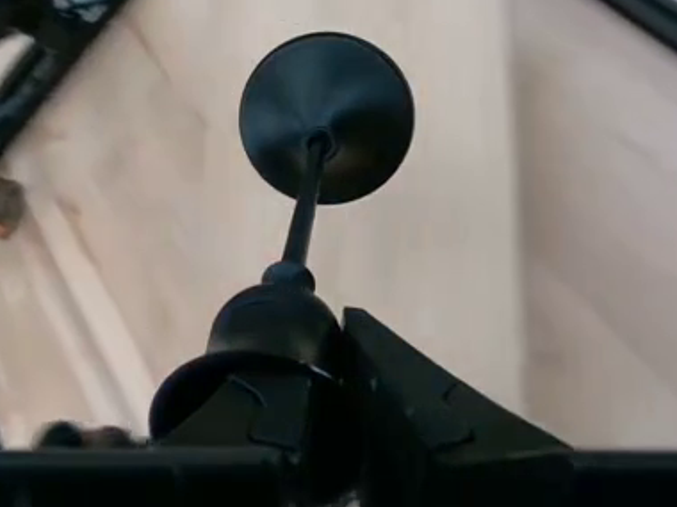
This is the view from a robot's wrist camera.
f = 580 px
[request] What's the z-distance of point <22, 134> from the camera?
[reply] 71.0 cm
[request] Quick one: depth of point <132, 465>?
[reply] 3.3 cm
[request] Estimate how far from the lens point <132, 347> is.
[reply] 58.1 cm
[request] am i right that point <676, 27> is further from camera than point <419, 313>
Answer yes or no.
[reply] yes
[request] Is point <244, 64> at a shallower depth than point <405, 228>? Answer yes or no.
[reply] no
